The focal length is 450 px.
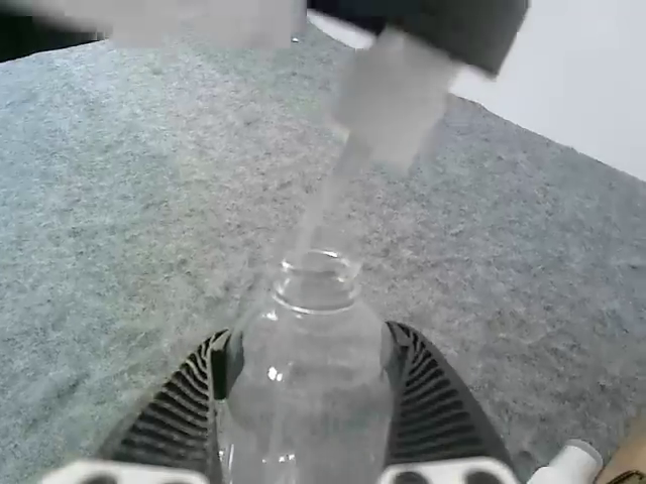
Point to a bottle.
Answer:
(308,413)

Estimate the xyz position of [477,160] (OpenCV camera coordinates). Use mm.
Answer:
(130, -73, 403)

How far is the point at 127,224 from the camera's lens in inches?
12.41

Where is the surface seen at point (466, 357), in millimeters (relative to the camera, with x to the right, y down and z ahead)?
(80, 68, 270)

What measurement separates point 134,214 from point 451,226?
230 millimetres

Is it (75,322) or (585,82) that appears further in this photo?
(585,82)

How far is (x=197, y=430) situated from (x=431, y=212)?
29.1 centimetres

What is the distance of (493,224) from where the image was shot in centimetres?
35.0

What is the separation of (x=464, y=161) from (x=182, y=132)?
0.809 feet

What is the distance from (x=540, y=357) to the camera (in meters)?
0.276

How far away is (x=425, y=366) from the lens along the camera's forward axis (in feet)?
0.340

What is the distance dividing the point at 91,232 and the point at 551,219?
34.0 cm

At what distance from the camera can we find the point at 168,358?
251mm

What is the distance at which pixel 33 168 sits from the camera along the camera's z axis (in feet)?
1.140

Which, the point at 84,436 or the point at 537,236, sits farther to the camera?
the point at 537,236

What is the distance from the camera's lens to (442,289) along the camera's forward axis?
303 mm

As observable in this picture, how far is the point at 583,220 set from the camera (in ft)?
1.195
